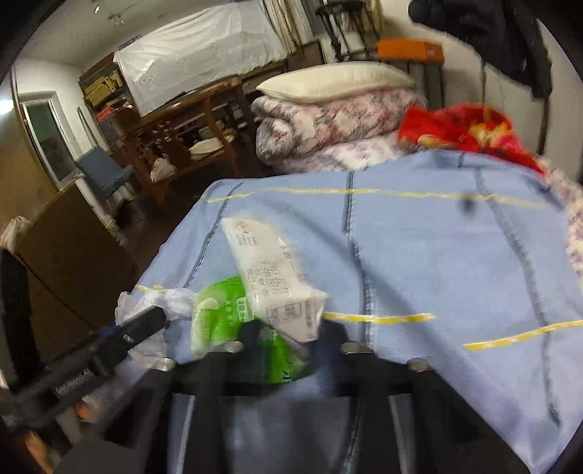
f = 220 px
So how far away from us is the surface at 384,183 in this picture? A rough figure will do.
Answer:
9 inches.
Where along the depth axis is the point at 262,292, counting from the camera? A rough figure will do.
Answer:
3 inches.
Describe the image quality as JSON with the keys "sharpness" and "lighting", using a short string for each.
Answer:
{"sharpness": "somewhat blurry", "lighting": "indoor, moderately lit"}
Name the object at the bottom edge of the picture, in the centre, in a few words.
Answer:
black robot gripper
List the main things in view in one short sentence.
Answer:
A black gripper, a crumpled white and green item, a blue sheet with yellow and dark stripes, a pillow, floral bedding, a red patterned cloth-like item and wooden furniture are in view.
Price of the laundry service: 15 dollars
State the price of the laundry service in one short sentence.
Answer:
The laundry service costs 15 dollars.
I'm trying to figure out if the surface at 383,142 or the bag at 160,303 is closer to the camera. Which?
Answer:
The bag at 160,303.
